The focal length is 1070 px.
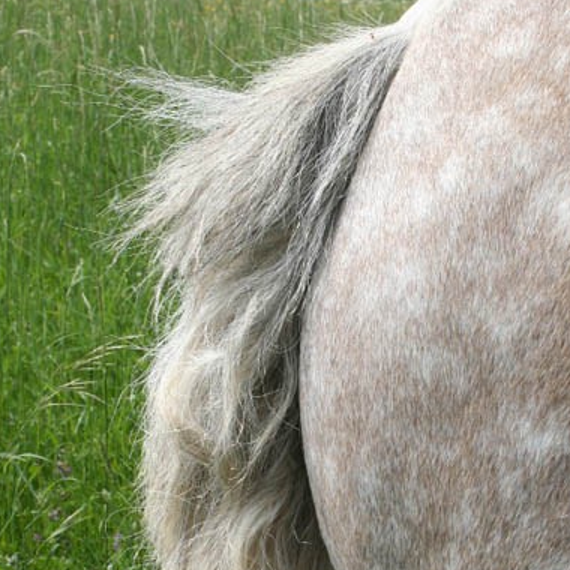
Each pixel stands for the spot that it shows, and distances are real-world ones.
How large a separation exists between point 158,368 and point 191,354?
0.28ft

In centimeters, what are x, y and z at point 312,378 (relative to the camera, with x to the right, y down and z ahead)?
(3, 9, 99)

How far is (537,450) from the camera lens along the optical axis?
0.85m

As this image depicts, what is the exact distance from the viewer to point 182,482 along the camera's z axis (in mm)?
1137

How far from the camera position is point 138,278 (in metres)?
2.65

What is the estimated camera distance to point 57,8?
14.5 feet

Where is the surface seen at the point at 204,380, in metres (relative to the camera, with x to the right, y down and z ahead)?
(-0.08, 0.09, 1.07)

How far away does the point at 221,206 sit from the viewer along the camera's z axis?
1054mm

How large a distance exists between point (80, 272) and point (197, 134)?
126 centimetres

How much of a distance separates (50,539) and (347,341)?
1.11 meters

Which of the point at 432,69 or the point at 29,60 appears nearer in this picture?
the point at 432,69

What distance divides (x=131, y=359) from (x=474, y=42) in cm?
152

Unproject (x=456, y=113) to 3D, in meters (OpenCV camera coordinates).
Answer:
(0.14, -0.14, 0.89)

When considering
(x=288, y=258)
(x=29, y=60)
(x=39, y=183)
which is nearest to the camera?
(x=288, y=258)

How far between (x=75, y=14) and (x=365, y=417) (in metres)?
3.70

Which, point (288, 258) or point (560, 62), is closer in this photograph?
point (560, 62)

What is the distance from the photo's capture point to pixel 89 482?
2.05 meters

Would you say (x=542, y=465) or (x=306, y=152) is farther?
(x=306, y=152)

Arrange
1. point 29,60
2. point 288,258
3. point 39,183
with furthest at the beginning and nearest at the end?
1. point 29,60
2. point 39,183
3. point 288,258

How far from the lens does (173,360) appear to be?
110cm

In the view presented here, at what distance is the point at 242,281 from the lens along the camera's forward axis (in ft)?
3.47

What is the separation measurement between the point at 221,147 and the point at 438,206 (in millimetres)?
306

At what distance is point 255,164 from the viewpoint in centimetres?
106
